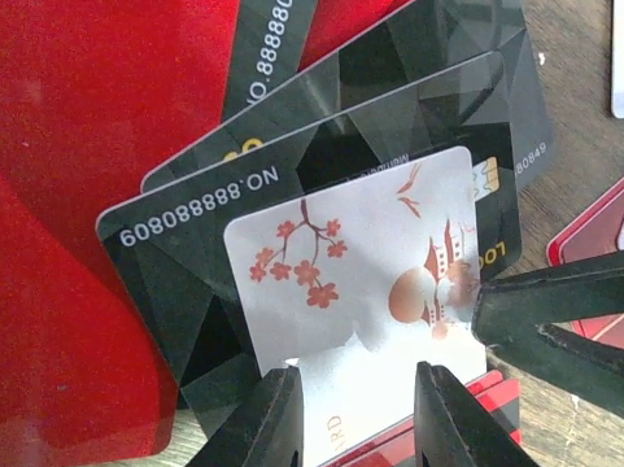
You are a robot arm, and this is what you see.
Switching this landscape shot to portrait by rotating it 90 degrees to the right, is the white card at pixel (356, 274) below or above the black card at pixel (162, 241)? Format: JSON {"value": "below"}
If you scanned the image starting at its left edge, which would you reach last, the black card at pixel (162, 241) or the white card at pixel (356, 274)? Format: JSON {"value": "the white card"}
